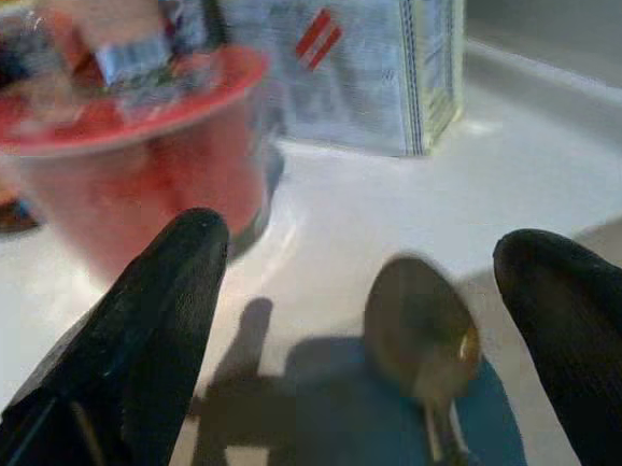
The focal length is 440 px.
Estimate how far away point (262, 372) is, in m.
0.167
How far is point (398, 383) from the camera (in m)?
0.153
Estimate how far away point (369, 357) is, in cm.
16.6
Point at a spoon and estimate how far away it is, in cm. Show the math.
Position in the image: (422, 342)
Edge pixels: (397, 383), (478, 335)
Size in pixels = sqrt((478 - 397)**2 + (383 - 335)**2) = 94 px
Real size ~ 3.4 cm
Depth = focal length * real size / size in pixels = 440 * 3.4 / 94 = 15.9 cm
